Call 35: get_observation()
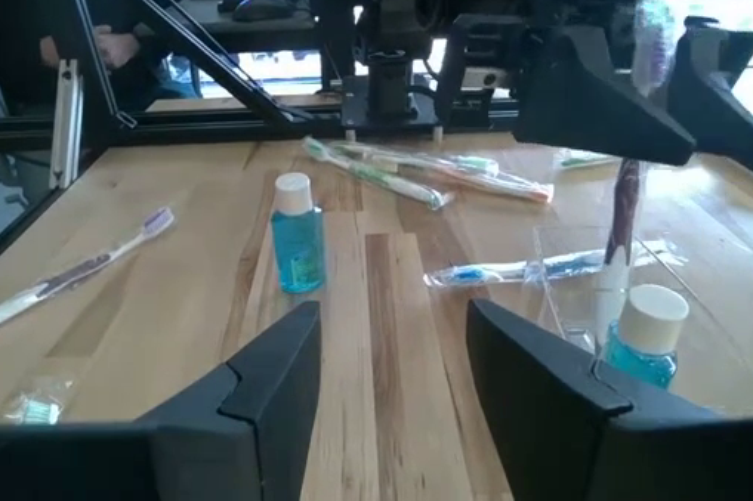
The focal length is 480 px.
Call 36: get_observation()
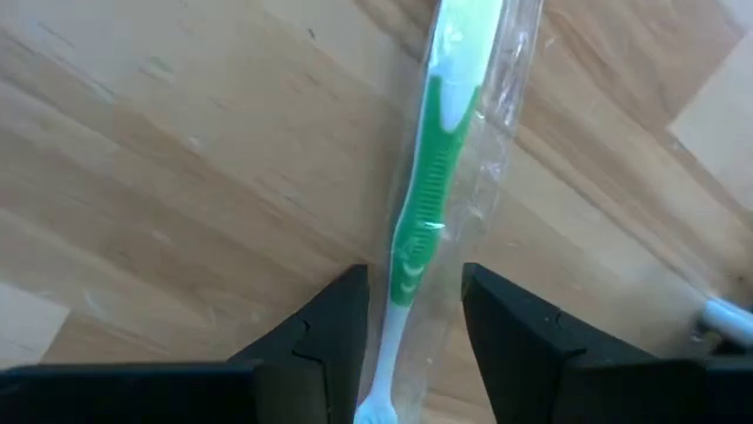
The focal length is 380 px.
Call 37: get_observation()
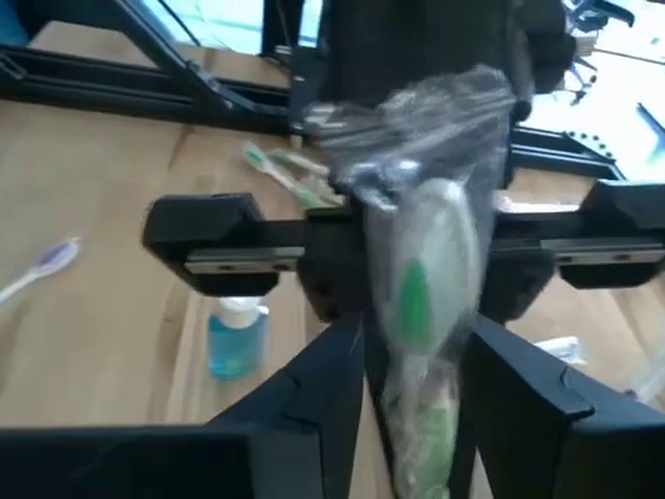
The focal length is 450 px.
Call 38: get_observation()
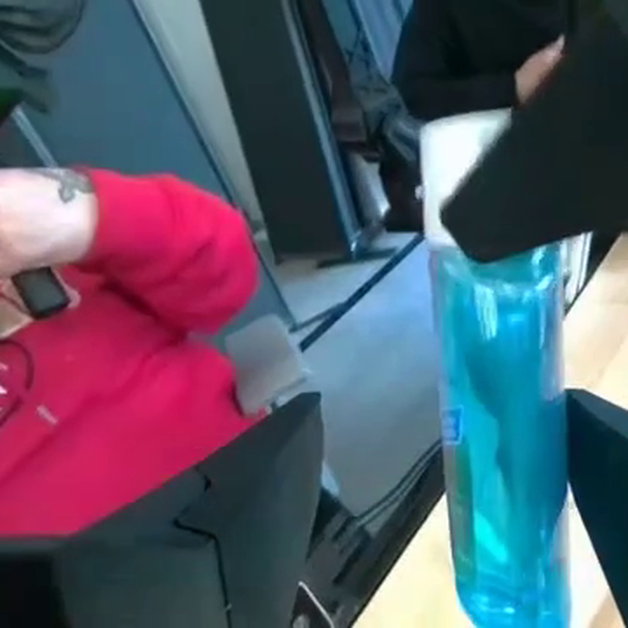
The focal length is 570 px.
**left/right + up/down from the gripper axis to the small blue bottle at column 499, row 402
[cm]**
0.4 centimetres right, then 1.5 centimetres up

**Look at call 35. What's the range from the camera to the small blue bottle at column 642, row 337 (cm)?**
Approximately 19.2 centimetres

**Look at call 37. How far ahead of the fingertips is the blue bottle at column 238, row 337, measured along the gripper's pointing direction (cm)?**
Approximately 12.7 centimetres

